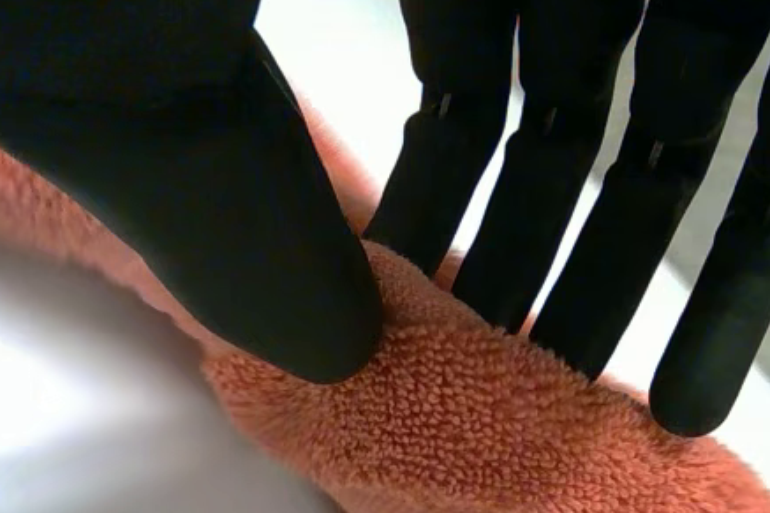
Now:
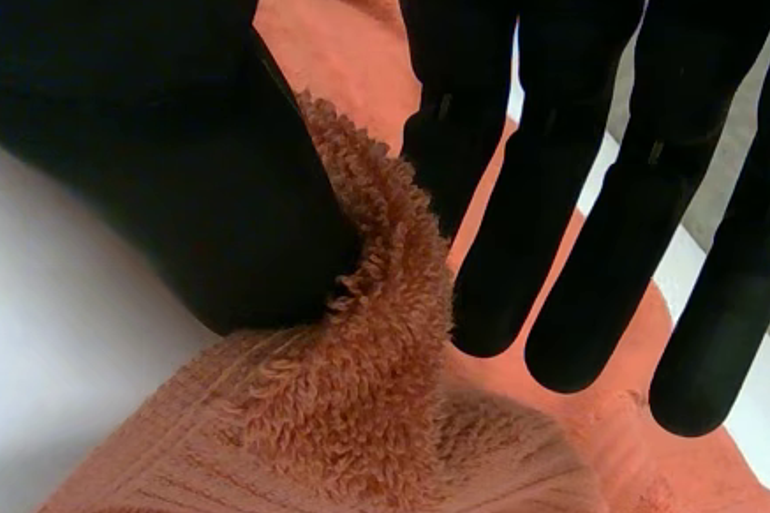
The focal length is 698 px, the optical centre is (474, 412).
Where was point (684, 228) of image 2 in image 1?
[670, 266]
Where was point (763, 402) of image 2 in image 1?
out of view
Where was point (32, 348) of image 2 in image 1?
out of view
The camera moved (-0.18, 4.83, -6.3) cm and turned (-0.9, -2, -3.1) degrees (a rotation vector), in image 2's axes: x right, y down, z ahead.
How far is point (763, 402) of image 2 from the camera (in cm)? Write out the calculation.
Same point in image 1: out of view, so can't triangulate
Depth ~ 49.1 cm
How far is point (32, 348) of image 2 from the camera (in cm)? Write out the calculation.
Same point in image 1: out of view, so can't triangulate
Depth ~ 15.7 cm
